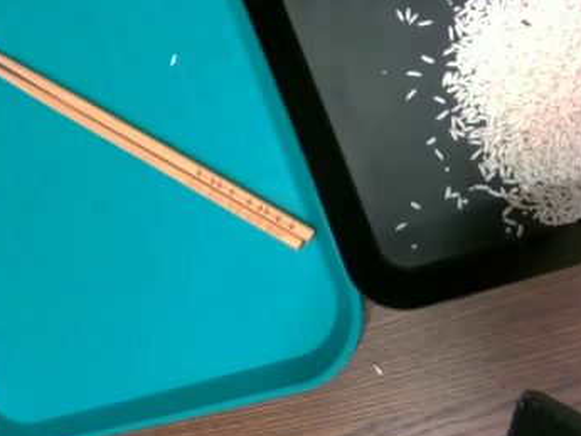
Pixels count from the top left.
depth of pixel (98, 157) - 32.4 cm
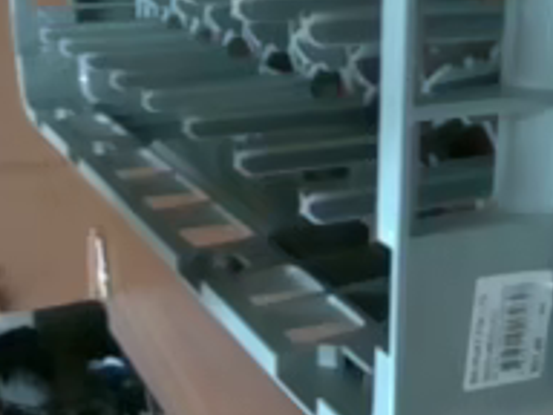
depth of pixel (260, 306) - 34.0 cm
